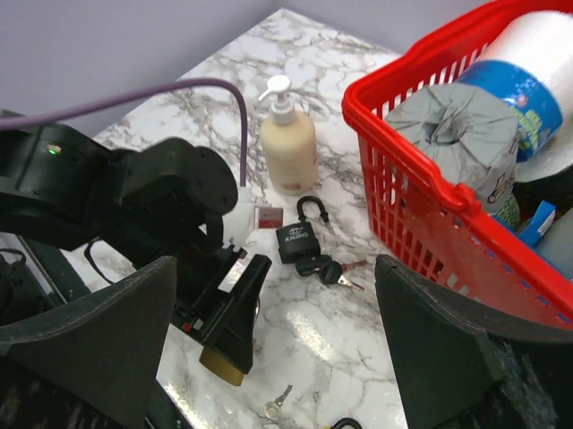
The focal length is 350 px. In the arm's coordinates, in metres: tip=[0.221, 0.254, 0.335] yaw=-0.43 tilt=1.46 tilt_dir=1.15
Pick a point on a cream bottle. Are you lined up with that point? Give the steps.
Cream bottle: at (287, 131)
Spot straight below the gripper: (313, 381)
Error right in the image ≈ -0.014 m
Error up in the image ≈ 0.280 m
Image right, in the arm's axes = (cos(yaw), sin(yaw)) = (cos(-0.43), sin(-0.43)) = (0.909, -0.417)
Image up, in the arm's axes = (-sin(yaw), cos(yaw)) = (0.417, 0.909)
Move = error right × image right + error up × image up = -0.014 × (0.909, -0.417) + 0.280 × (0.417, 0.909) = (0.104, 0.260) m
Goal = tip + move = (0.221, 0.254) + (0.104, 0.260) = (0.325, 0.514) m
Length of the move = √(0.104² + 0.260²) = 0.280 m
Lined up (within 0.02 m)? 0.280 ≥ 0.02, so no
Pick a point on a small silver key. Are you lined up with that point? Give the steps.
Small silver key: at (273, 407)
Spot straight below the gripper: (313, 381)
Error right in the image ≈ -0.048 m
Error up in the image ≈ -0.027 m
Image right, in the arm's axes = (cos(yaw), sin(yaw)) = (cos(-0.43), sin(-0.43)) = (0.909, -0.417)
Image up, in the arm's axes = (-sin(yaw), cos(yaw)) = (0.417, 0.909)
Move = error right × image right + error up × image up = -0.048 × (0.909, -0.417) + (-0.027) × (0.417, 0.909) = (-0.055, -0.005) m
Goal = tip + move = (0.221, 0.254) + (-0.055, -0.005) = (0.166, 0.249) m
Length of the move = √((-0.055)² + (-0.005)²) = 0.055 m
Lined up (within 0.02 m)? 0.055 ≥ 0.02, so no
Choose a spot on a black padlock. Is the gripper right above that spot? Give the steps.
Black padlock: at (297, 240)
Spot straight below the gripper: (313, 381)
Error right in the image ≈ -0.013 m
Error up in the image ≈ 0.174 m
Image right, in the arm's axes = (cos(yaw), sin(yaw)) = (cos(-0.43), sin(-0.43)) = (0.909, -0.417)
Image up, in the arm's axes = (-sin(yaw), cos(yaw)) = (0.417, 0.909)
Move = error right × image right + error up × image up = -0.013 × (0.909, -0.417) + 0.174 × (0.417, 0.909) = (0.061, 0.164) m
Goal = tip + move = (0.221, 0.254) + (0.061, 0.164) = (0.282, 0.418) m
Length of the move = √(0.061² + 0.164²) = 0.175 m
Lined up (within 0.02 m)? 0.175 ≥ 0.02, so no
